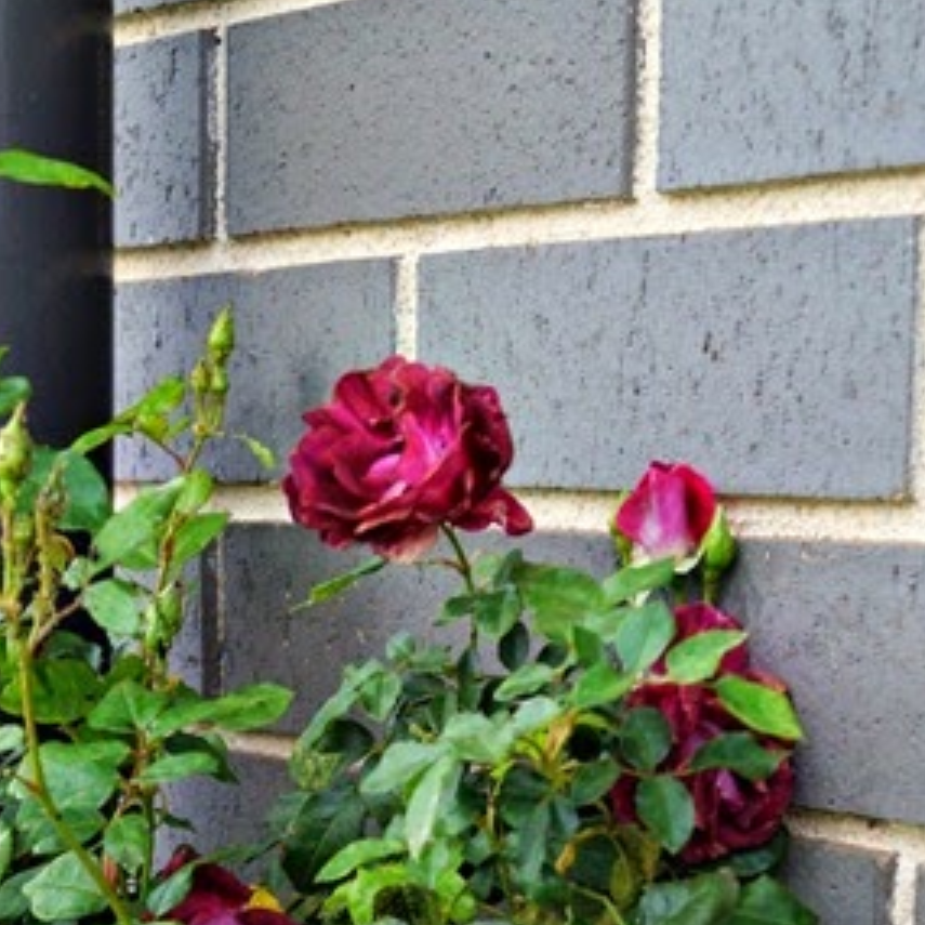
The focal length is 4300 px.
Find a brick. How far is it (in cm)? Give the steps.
Pixel: (692, 352)
Endpoints: (420, 339), (907, 365)
Size in the image = sqrt((907 - 420)**2 + (365 - 339)**2) = 488 px
True size ~ 14.3 cm
Distance = focal length * true size / size in the image = 4300 * 14.3 / 488 = 126.0 cm
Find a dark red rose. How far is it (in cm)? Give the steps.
Pixel: (702, 728)
Endpoints: (689, 605), (728, 851)
Size in the image = sqrt((728 - 689)**2 + (851 - 605)**2) = 249 px
True size ~ 7.1 cm
Distance = focal length * true size / size in the image = 4300 * 7.1 / 249 = 122.6 cm
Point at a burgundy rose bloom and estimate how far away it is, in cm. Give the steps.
Pixel: (404, 462)
Endpoints: (283, 478), (511, 449)
Size in the image = sqrt((511 - 283)**2 + (478 - 449)**2) = 230 px
True size ~ 6.6 cm
Distance = focal length * true size / size in the image = 4300 * 6.6 / 230 = 123.4 cm
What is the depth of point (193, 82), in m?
1.458
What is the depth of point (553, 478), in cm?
133.3
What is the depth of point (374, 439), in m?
1.237
